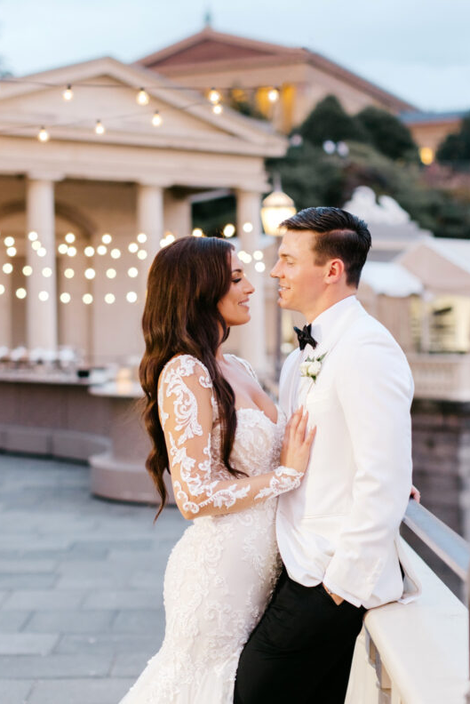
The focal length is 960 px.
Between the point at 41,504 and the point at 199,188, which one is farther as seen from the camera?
the point at 199,188

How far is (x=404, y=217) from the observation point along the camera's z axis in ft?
112

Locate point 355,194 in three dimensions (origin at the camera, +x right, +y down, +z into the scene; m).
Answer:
(4.33, -5.66, 34.18)

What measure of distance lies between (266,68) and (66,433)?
6085 cm

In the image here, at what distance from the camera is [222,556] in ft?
9.04

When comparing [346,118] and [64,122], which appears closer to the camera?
[64,122]

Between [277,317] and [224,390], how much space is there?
10137 mm

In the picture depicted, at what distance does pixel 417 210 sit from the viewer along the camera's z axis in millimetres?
46307

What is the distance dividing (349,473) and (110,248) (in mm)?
29186

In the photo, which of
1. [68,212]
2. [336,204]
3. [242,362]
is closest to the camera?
[242,362]

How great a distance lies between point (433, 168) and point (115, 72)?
35.2 metres

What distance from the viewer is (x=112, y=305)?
100ft

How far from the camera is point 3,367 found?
904 inches

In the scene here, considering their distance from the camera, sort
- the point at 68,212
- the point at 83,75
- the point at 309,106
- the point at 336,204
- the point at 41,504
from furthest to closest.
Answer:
the point at 309,106 > the point at 336,204 > the point at 68,212 > the point at 83,75 > the point at 41,504

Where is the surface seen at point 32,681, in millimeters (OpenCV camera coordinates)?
(-1002, 1628, 4814)

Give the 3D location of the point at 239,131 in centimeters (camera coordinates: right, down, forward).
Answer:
(13, -666, 2875)

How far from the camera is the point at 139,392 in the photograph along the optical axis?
11.5 m

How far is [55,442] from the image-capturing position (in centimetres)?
1366

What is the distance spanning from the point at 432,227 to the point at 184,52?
36292 millimetres

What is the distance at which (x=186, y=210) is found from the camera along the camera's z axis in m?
32.5

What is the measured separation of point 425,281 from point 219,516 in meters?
21.5

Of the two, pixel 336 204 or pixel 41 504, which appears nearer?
pixel 41 504

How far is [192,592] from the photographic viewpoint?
2774 mm
